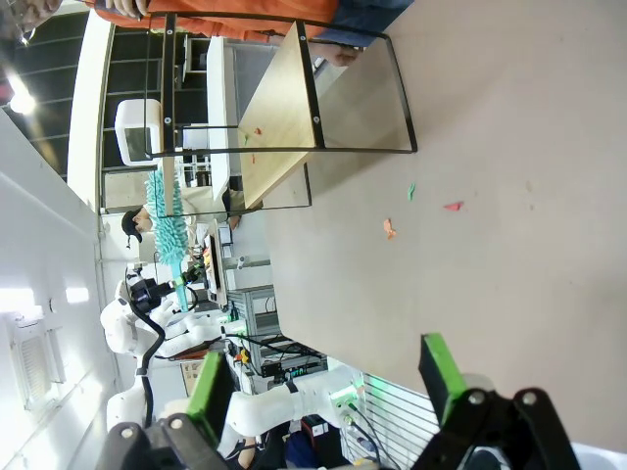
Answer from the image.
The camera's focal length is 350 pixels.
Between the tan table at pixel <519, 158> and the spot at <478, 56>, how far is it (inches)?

5.4 inches

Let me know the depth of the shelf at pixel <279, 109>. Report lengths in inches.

20.5 inches

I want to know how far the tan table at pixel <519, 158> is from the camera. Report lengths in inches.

12.9 inches

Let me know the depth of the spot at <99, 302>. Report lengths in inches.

195.7 inches

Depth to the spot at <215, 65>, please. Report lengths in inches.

79.4 inches

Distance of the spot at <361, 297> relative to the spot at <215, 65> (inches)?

77.7 inches

